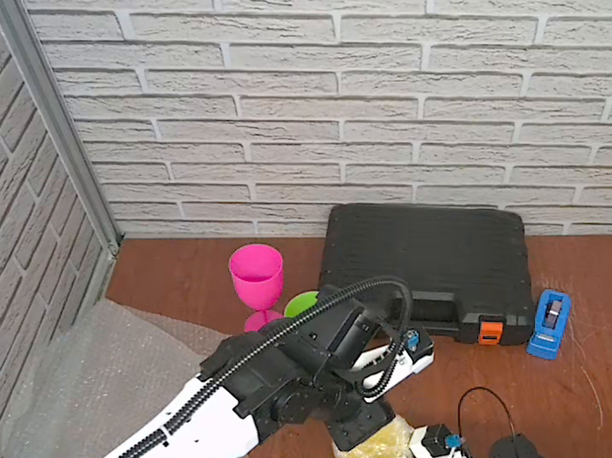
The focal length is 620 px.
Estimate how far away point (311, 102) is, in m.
1.039
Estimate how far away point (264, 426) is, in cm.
50.4
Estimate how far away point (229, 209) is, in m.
1.216
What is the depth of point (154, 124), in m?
1.073
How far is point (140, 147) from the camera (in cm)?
111.1
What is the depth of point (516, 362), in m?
1.056
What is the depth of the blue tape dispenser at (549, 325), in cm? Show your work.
Real size ≈ 12.4 cm
Endpoints: (542, 360), (556, 290)
Apparent size = √((556 - 542)² + (360 - 290)²) = 71 px
Depth = focal length · real size / apparent size = 620 · 12.4 / 71 = 108.3 cm
